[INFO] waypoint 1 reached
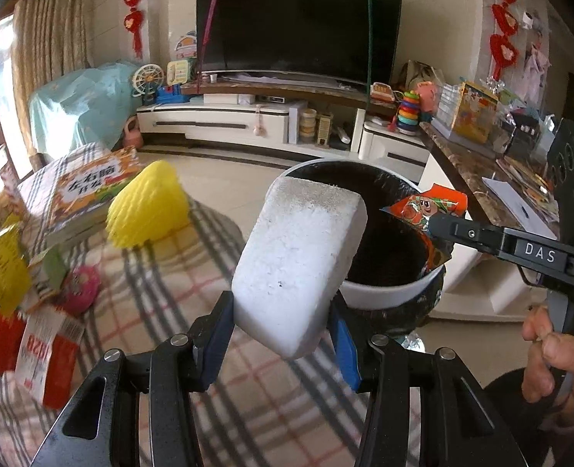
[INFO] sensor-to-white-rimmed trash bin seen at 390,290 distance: 17 centimetres
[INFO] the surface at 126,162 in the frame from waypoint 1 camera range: 29 centimetres
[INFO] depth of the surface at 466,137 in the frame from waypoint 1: 64 centimetres
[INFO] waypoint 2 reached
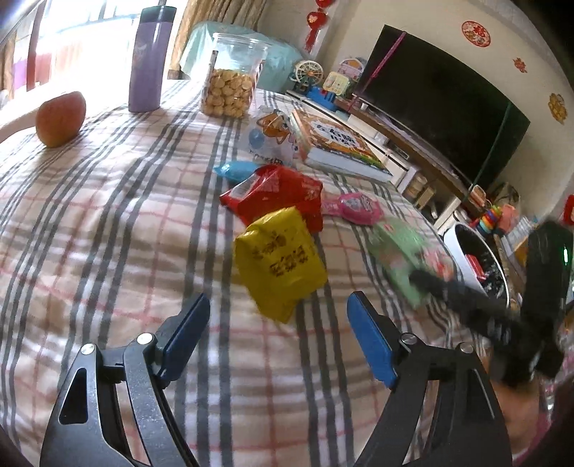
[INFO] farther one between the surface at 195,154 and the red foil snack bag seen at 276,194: the surface at 195,154
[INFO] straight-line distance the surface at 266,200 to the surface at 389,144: 153 centimetres
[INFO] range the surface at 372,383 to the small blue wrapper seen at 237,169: 22 centimetres
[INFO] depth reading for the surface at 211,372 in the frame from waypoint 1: 7 centimetres
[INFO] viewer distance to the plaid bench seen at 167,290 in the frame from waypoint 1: 17 centimetres
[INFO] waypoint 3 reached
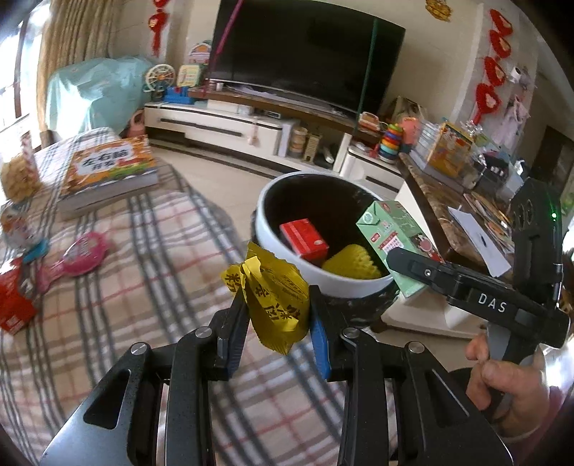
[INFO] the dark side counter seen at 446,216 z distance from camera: 49 centimetres
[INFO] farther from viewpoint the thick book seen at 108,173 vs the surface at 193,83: the surface at 193,83
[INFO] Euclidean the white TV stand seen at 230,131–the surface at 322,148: 63 centimetres
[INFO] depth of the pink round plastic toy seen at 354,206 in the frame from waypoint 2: 23 centimetres
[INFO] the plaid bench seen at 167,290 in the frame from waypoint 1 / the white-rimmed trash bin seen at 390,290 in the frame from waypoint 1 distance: 17 centimetres
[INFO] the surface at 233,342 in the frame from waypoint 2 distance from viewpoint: 12 centimetres
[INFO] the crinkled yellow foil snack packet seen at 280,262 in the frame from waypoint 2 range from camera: 12 centimetres
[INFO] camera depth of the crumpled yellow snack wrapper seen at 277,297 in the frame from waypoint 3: 10 centimetres
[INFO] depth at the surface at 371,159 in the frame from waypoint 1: 120 centimetres
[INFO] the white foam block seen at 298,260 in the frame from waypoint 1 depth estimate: 10 centimetres
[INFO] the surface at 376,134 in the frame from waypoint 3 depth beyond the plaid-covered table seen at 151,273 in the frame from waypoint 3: 92 centimetres
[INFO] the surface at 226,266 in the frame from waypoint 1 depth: 18 centimetres
